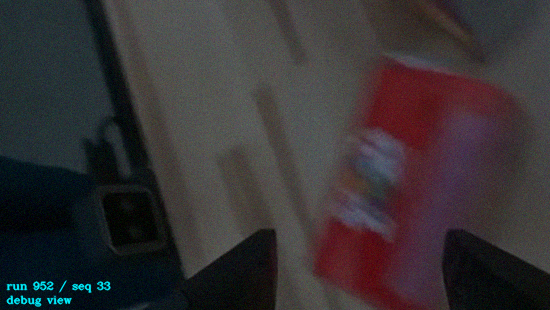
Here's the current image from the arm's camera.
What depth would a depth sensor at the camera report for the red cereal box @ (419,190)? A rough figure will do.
around 13 centimetres
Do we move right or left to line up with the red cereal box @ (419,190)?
right
